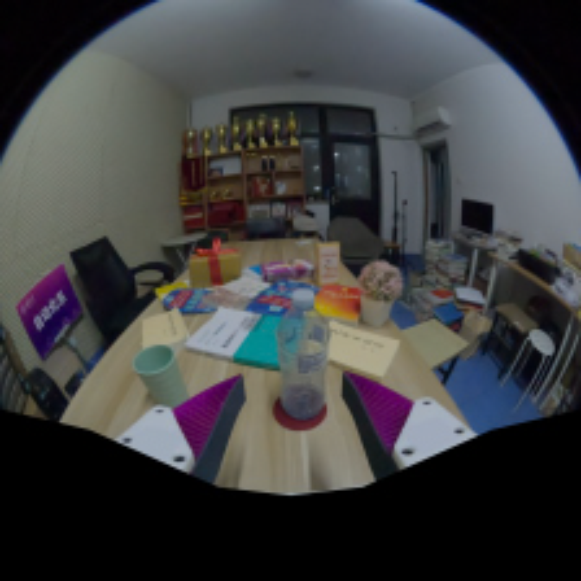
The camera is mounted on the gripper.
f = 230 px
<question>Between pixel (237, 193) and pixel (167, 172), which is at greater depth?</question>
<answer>Pixel (237, 193).</answer>
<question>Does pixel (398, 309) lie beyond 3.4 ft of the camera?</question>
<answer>Yes.</answer>
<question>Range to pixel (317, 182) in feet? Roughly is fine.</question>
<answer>11 ft.</answer>
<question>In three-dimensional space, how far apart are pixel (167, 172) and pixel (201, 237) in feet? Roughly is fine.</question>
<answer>4 ft.</answer>
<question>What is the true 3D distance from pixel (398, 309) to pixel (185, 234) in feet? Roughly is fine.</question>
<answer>10 ft.</answer>
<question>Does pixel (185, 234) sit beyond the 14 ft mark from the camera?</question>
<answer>No.</answer>
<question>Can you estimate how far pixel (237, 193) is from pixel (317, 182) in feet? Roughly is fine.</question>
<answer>4 ft.</answer>
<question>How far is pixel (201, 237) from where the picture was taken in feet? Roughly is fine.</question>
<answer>9 ft.</answer>
